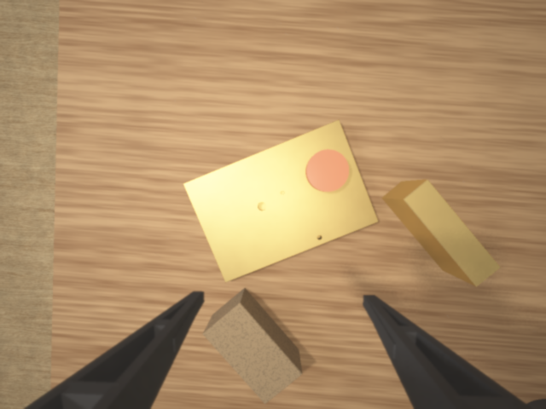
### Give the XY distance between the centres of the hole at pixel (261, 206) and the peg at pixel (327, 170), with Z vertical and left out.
0.094 m

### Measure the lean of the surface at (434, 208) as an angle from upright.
90°

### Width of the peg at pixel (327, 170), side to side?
0.052 m

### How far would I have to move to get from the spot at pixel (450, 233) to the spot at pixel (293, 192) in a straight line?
0.185 m

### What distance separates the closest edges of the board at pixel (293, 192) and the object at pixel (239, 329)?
0.020 m

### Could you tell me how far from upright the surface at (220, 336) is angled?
90°

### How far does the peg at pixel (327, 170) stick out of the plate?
0.014 m

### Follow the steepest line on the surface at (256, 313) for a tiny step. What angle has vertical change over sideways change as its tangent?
89°

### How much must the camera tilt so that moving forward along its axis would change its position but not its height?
87°

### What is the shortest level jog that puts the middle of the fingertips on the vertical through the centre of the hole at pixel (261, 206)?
0.033 m

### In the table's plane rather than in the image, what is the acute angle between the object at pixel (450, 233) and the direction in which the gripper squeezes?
49°

